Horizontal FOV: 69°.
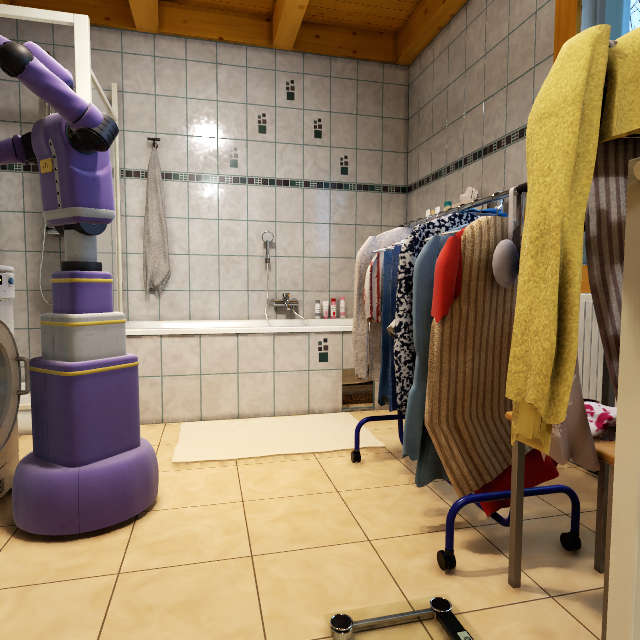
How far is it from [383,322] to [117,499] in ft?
3.515

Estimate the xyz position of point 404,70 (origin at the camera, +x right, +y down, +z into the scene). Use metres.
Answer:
(0.640, -1.889, 3.489)

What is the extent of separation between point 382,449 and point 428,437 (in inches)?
30.24

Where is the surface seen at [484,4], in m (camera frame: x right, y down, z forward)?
(0.910, -1.745, 2.548)

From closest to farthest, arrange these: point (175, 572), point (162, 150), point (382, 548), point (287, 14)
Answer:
point (175, 572) → point (382, 548) → point (287, 14) → point (162, 150)

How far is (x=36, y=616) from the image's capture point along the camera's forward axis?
1037mm

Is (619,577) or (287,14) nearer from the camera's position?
(619,577)

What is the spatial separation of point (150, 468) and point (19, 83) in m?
2.752

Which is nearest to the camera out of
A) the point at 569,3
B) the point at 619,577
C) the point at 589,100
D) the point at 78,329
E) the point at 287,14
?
the point at 589,100

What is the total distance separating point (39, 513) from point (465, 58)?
9.998ft

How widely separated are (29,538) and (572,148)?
1.662 metres

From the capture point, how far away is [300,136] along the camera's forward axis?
3.336 metres

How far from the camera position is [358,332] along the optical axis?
1.859 m

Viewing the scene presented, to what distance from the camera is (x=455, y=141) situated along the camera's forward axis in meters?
2.861

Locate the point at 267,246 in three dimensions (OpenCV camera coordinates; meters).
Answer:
(-0.372, -0.520, 3.262)

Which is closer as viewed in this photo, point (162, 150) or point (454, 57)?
point (454, 57)

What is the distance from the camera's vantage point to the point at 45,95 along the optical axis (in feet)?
4.073

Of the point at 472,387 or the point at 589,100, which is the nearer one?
the point at 589,100

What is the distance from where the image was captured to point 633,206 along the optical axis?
673 mm

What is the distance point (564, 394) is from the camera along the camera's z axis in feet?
2.065

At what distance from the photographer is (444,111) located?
2988 millimetres

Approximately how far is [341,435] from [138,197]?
6.864ft

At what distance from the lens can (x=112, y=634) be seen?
3.228 feet
